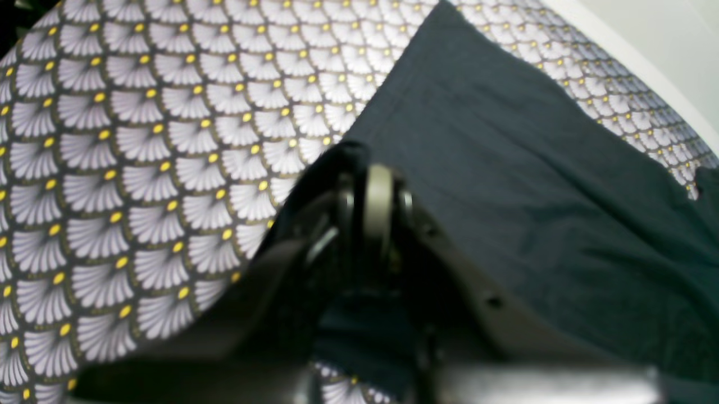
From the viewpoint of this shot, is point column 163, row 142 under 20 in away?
Yes

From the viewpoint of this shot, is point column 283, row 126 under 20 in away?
Yes

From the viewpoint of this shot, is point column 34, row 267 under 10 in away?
Yes

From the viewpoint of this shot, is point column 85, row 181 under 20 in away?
Yes

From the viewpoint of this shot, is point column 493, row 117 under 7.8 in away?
No

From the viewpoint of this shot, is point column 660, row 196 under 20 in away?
Yes

